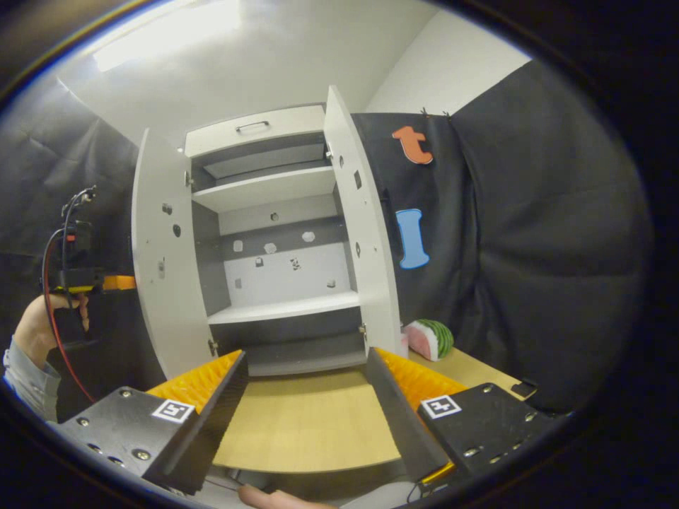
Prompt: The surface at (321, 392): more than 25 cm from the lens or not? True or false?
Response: True.

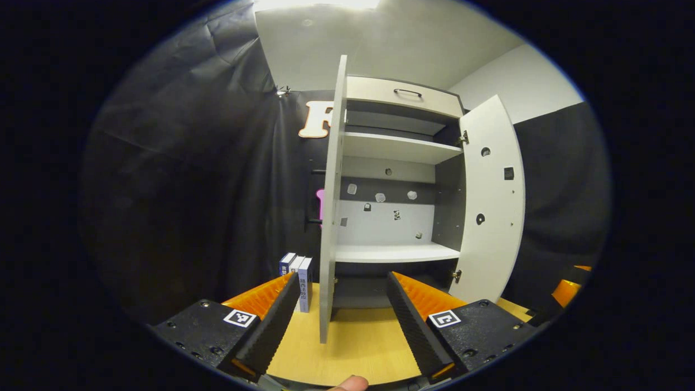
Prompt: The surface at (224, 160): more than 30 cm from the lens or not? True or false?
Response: True.

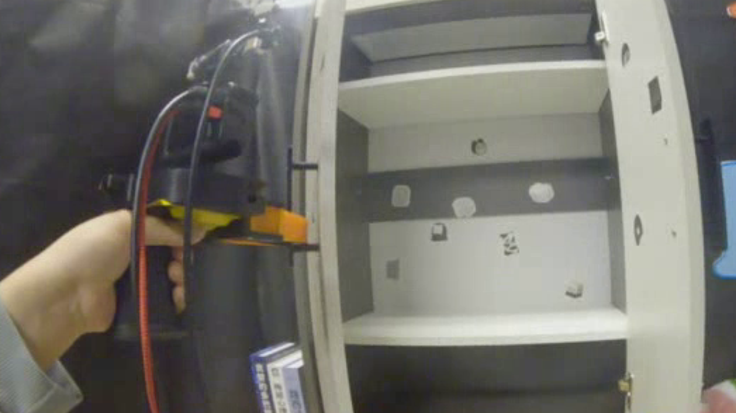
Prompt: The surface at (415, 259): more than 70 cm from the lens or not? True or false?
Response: True.

